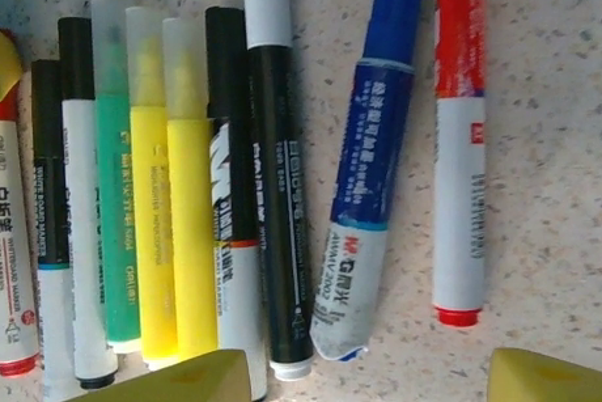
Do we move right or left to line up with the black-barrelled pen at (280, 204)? Left
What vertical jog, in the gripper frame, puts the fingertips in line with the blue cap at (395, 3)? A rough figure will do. 0.05 meters up
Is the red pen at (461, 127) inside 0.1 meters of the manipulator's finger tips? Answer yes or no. Yes
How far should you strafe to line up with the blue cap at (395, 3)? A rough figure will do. 0.01 meters right
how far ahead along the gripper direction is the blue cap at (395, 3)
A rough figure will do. Roughly 0.09 meters
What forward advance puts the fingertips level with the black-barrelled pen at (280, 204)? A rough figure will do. Roughly 0.08 meters
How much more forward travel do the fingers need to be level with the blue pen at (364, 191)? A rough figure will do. Roughly 0.07 meters
